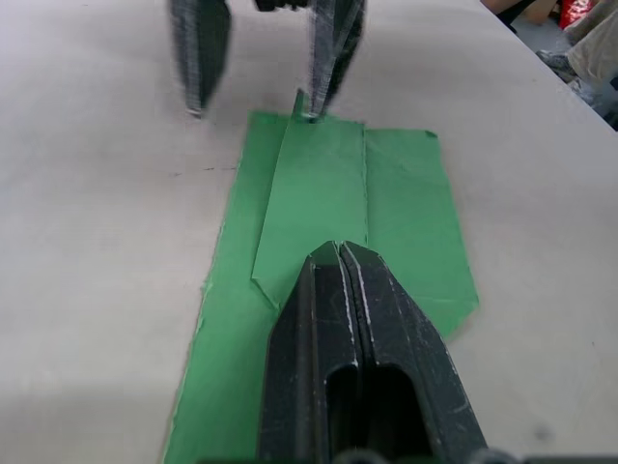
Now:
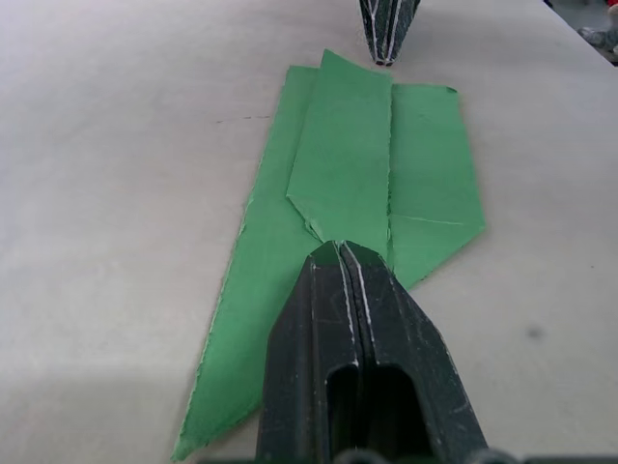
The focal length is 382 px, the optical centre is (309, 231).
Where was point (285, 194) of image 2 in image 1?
[250, 276]
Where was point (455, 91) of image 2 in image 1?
[435, 135]
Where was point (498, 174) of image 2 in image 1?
[487, 234]
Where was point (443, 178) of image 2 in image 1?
[428, 242]
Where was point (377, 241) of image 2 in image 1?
hidden
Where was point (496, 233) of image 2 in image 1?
[490, 308]
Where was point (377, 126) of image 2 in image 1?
[353, 181]
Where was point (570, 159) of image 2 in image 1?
[558, 211]
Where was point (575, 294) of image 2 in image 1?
[581, 380]
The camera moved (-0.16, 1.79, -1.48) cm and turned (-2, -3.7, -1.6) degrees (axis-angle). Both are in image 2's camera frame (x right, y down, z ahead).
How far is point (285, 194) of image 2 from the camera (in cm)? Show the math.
Match in image 1: (250, 276)
Lens distortion: small
Corrected for the turn = (250, 276) rotated by (2, 3.7, 1.6) degrees = (274, 261)
Shift in y = 261 - 194 = 67 px
Pixels from centre = 261 - 231 = 30 px
Depth = (focal length · move down - pixels from centre · move ahead) / shift = (382 · 1.79 - 30 · (-1.48)) / 67 = (683.78 - (-44.4)) / 67 = 728.18 / 67 = 10.9 cm
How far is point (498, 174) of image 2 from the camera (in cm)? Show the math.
Match in image 1: (487, 234)
Lens distortion: small
Corrected for the turn = (487, 234) rotated by (2, 3.7, 1.6) degrees = (518, 226)
Shift in y = 226 - 174 = 52 px
Pixels from centre = 226 - 231 = -5 px
Depth = (focal length · move down - pixels from centre · move ahead) / shift = (382 · 1.79 - (-5) · (-1.48)) / 52 = (683.78 - 7.4) / 52 = 676.38 / 52 = 13.0 cm
